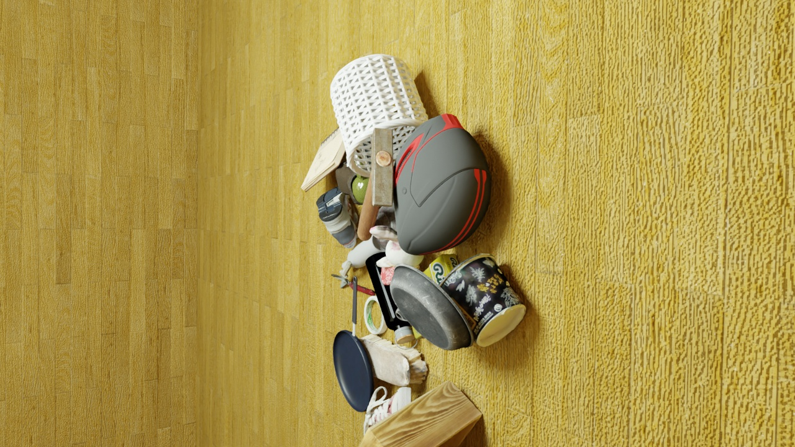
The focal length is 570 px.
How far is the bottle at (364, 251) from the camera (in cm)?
141.3
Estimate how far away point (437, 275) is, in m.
1.149
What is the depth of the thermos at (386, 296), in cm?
128.9
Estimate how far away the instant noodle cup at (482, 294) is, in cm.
99.1
